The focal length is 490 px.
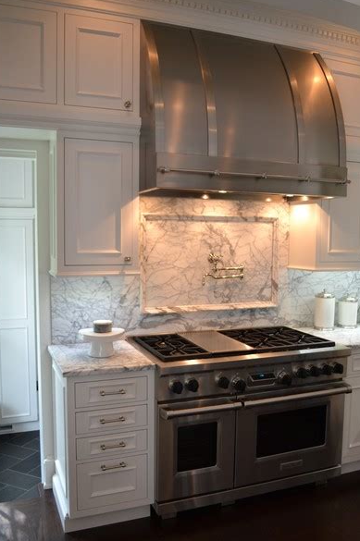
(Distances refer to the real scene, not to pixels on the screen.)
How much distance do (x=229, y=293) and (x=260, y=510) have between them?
1.44m

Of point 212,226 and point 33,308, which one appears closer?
point 212,226

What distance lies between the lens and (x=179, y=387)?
2.69 m

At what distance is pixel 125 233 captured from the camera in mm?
2957

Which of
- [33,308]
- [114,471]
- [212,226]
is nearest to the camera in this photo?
[114,471]

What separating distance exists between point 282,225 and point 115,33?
1.76 m

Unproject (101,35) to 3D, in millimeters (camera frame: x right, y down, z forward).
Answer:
(-458, -1367, 2868)

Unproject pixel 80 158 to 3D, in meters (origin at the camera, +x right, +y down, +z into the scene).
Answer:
(-0.58, -0.65, 2.84)

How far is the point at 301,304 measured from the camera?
12.6ft

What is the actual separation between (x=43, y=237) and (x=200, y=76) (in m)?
1.39

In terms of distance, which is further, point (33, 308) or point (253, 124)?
point (33, 308)

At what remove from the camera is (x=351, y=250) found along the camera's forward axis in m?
3.62

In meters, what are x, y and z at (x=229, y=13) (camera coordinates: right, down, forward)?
(0.31, -1.64, 3.14)

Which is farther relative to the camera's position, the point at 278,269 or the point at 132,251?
the point at 278,269

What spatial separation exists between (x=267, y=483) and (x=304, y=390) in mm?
606

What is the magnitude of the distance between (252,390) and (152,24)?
2270 mm

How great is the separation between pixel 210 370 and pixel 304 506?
3.56 feet

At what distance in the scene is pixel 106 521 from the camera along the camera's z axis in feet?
9.03

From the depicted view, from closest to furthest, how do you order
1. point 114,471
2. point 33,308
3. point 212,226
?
point 114,471
point 212,226
point 33,308

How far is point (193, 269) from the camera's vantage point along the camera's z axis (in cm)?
346

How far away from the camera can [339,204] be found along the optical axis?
3.55 metres

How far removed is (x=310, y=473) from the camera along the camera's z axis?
10.3ft

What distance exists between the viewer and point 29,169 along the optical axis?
414cm
